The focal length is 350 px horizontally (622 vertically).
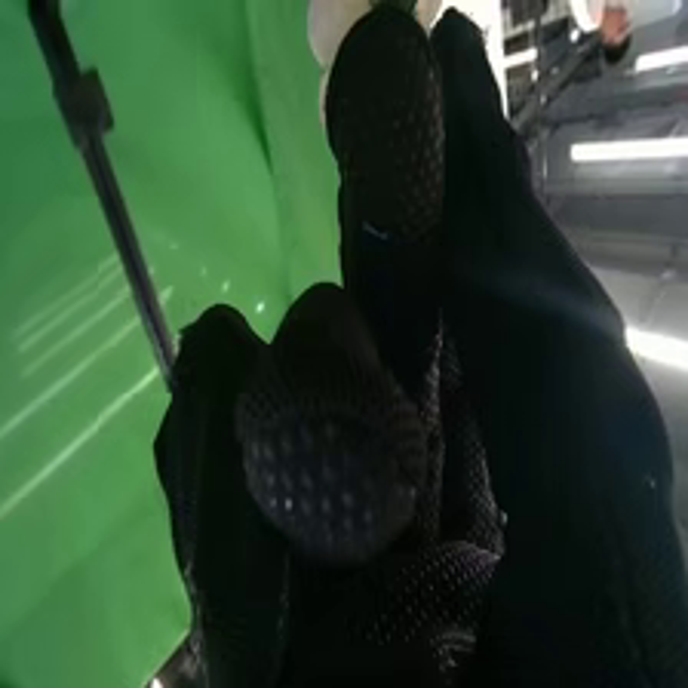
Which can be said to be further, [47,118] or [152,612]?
[152,612]

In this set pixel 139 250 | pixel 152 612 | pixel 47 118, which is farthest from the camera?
pixel 152 612

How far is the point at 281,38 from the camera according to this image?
46.24 inches

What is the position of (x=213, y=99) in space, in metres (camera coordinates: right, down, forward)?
(-0.421, -0.428, 1.085)

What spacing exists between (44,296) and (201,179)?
44.5 cm

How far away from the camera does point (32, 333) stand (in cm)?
90.4

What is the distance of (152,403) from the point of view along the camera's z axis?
110.3 cm

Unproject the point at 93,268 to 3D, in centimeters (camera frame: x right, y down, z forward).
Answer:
(-71.0, -11.5, 96.2)

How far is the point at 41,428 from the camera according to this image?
0.94 m

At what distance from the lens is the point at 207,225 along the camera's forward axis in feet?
3.71

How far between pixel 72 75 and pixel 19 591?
1.08 m

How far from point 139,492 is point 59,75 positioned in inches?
39.55

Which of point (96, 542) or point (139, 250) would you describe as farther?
point (96, 542)

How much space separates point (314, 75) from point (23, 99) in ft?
2.67

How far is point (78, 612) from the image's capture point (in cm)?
104.6

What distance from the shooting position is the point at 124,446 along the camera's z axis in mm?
1068

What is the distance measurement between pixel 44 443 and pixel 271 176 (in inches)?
31.47

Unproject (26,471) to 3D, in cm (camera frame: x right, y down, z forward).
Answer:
(-87.1, 19.8, 93.3)

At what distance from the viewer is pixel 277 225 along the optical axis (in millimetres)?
1269

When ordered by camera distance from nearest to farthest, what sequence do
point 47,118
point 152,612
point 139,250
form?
point 139,250 < point 47,118 < point 152,612

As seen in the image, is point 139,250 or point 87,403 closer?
point 139,250

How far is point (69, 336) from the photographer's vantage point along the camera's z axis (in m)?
0.95

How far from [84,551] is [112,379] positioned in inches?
12.09
